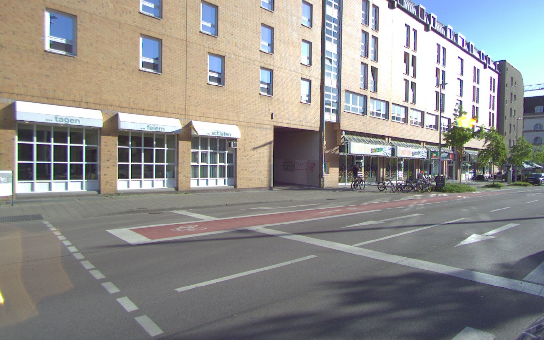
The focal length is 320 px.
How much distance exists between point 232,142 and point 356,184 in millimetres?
10643

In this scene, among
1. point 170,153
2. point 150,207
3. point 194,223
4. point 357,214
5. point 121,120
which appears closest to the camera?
point 194,223

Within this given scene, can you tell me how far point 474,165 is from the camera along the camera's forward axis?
49.6 metres

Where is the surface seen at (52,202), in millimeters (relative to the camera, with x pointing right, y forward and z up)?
(-8590, 12692, -1206)

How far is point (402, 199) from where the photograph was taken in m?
17.4

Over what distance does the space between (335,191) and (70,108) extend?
15.9 m

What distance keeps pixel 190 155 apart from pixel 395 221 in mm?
12086

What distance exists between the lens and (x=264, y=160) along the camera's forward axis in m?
21.6

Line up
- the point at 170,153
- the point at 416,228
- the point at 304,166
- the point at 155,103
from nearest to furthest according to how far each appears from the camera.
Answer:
the point at 416,228 → the point at 155,103 → the point at 170,153 → the point at 304,166

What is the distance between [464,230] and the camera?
8.28 metres

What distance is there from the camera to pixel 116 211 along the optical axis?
11303mm

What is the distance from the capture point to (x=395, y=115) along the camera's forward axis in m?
35.9

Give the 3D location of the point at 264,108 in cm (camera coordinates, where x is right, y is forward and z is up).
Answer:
(-49, 2157, 396)

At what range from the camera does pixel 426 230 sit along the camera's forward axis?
27.3ft

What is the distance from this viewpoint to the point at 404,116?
34864mm

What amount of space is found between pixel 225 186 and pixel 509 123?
57.8 meters

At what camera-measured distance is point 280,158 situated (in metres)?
29.1

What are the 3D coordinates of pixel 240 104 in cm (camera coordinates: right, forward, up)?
(-199, 2030, 396)

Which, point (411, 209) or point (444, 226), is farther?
point (411, 209)

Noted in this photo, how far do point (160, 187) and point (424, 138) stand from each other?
101 feet

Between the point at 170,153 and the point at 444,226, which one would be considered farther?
the point at 170,153

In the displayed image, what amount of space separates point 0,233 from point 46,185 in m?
7.32
